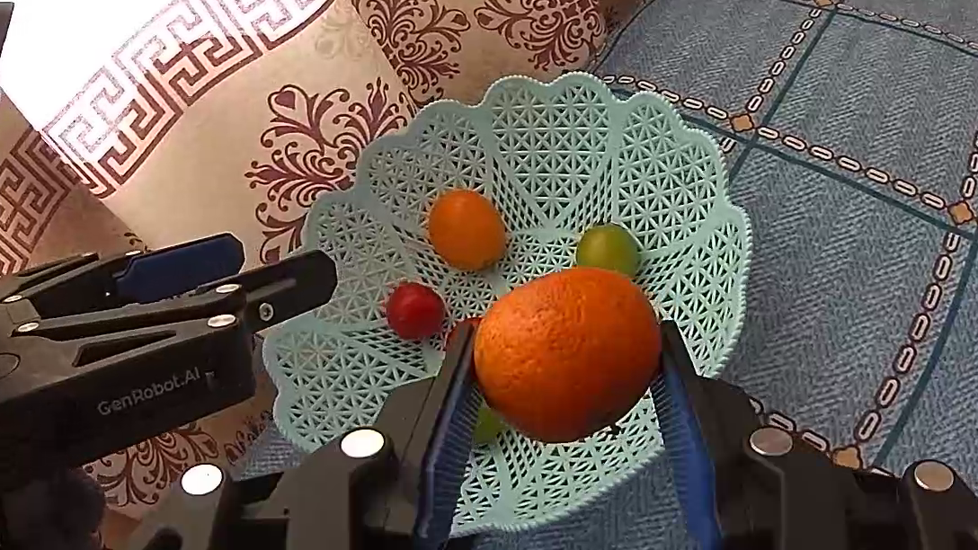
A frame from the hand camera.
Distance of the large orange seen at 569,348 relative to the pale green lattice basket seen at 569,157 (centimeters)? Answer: Estimated: 19.4cm.
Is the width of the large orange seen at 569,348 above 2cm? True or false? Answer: true
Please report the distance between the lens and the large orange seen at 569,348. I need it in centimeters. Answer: It's about 9.4cm away.
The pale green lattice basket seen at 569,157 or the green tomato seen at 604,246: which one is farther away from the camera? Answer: Looks like the pale green lattice basket.
